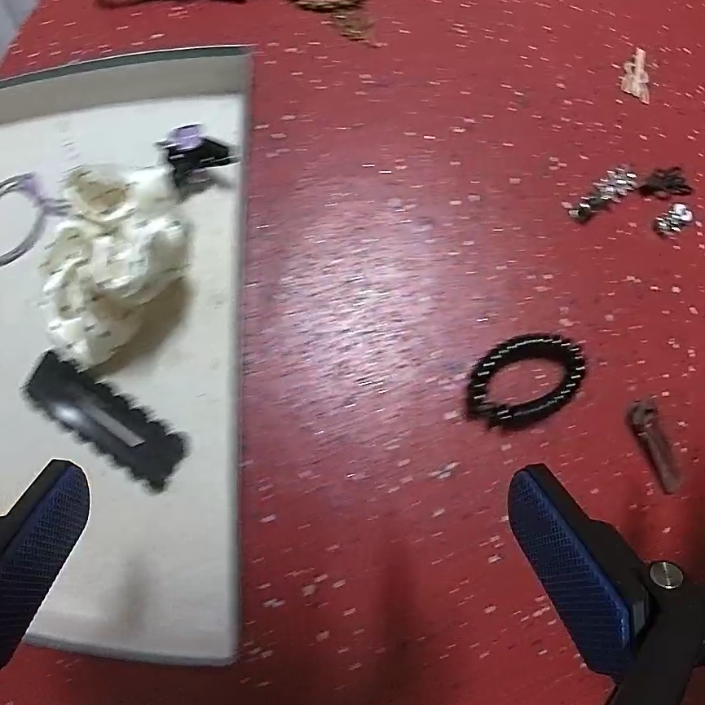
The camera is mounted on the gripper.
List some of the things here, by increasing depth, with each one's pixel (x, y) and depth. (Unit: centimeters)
- white scrunchie: [123, 240]; 17.6 cm
- black hair clip: [126, 432]; 20.4 cm
- black hair tie: [568, 354]; 21.4 cm
- black hair clip: [187, 152]; 22.4 cm
- silver hair clip: [679, 216]; 23.8 cm
- silver hair clip: [619, 182]; 24.1 cm
- black hair clip: [663, 183]; 24.5 cm
- beige hair clip: [635, 81]; 27.3 cm

